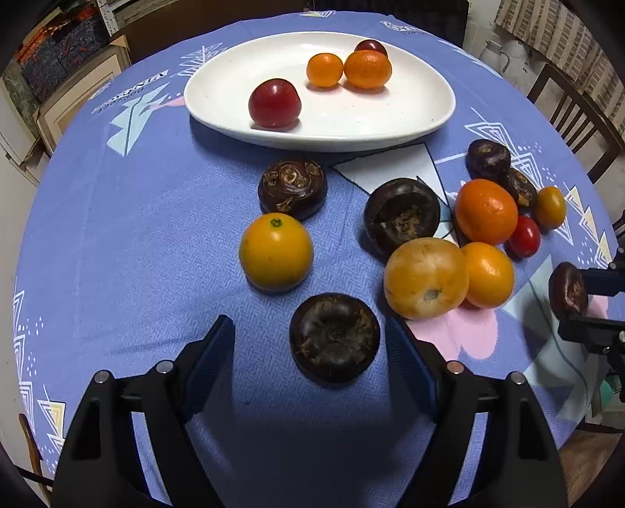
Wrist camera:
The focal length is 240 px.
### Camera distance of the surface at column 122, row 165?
6.8 in.

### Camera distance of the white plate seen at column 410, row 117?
6.8 in.

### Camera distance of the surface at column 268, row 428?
3.8 in.

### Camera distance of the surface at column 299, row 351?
3.8 in.

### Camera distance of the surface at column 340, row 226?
5.6 in.

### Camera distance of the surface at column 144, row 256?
5.3 in.

